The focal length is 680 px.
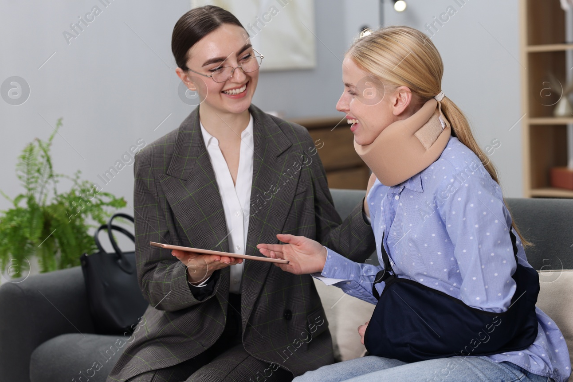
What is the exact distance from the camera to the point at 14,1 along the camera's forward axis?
11.8 feet

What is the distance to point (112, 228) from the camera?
90.9 inches

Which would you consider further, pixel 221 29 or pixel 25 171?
pixel 25 171

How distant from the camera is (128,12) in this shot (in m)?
3.98

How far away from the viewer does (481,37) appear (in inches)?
180

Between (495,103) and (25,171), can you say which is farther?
(495,103)

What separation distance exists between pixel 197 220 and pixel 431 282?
610mm

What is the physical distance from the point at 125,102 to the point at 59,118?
46cm

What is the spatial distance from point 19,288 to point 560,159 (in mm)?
3276

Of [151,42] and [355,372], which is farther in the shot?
[151,42]

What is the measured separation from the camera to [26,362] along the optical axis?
2.16 metres

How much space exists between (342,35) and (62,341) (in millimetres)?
3735

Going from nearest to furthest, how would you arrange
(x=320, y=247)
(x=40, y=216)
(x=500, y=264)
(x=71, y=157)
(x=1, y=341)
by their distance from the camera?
(x=500, y=264)
(x=320, y=247)
(x=1, y=341)
(x=40, y=216)
(x=71, y=157)

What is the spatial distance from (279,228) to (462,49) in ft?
11.2

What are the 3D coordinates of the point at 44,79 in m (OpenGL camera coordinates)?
(-1.33, 0.61, -3.69)

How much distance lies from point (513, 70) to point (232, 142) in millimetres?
3209

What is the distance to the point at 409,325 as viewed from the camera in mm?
1348

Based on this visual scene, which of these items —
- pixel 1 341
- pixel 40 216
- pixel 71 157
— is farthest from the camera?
pixel 71 157

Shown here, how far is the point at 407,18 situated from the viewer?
4947 millimetres

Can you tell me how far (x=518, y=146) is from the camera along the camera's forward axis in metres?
4.50

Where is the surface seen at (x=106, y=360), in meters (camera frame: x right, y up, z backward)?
(-0.52, -0.49, -1.98)

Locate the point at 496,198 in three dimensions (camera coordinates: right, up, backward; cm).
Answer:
(40, -1, -130)

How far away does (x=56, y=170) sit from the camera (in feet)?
12.4
